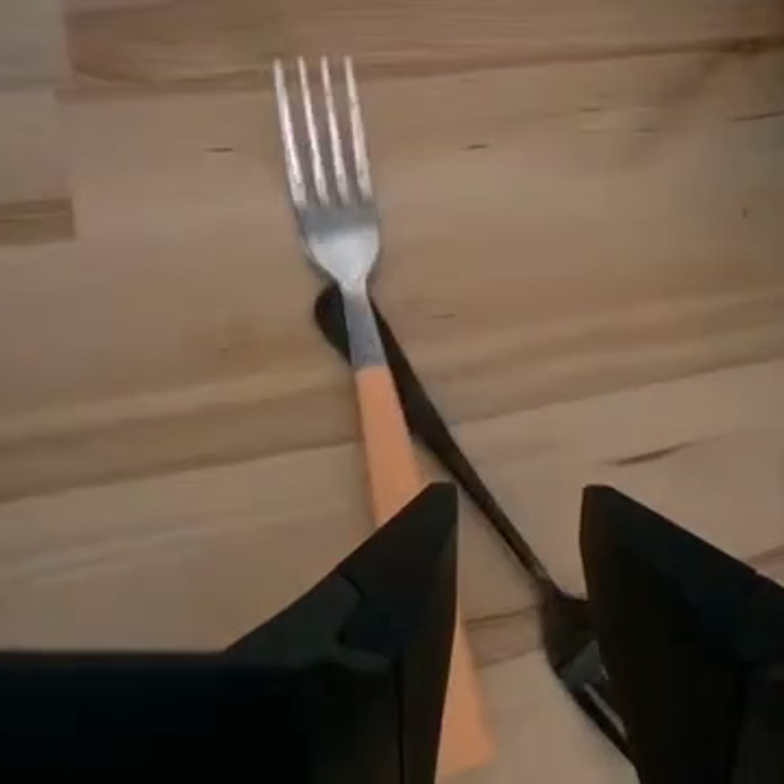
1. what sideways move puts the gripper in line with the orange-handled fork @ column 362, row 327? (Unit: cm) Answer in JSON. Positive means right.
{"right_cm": -4.0}
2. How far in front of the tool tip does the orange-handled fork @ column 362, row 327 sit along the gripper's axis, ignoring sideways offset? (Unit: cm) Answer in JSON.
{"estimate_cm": 10.6}
